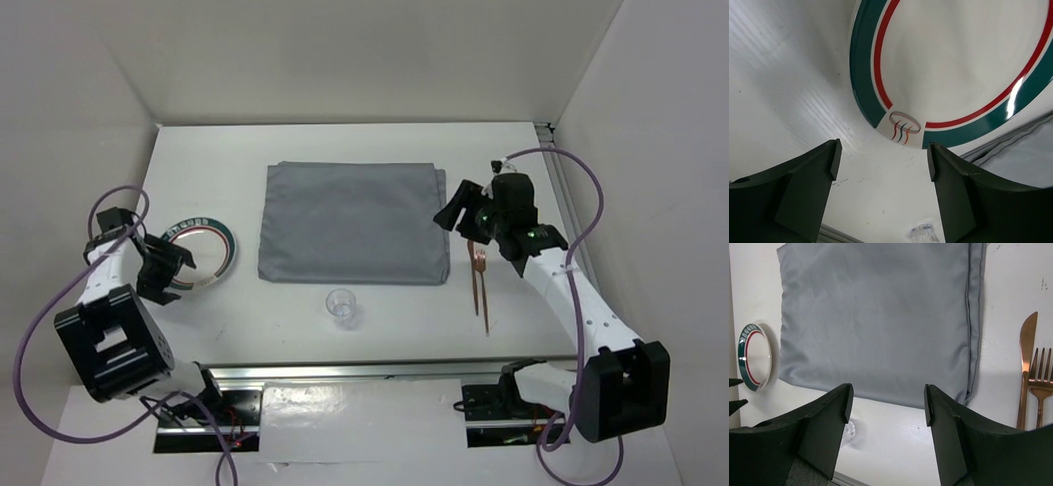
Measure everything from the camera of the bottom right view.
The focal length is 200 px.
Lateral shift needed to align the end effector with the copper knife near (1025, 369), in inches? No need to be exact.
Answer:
right by 6 in
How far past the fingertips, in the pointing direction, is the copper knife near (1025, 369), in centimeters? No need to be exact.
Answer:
7 cm
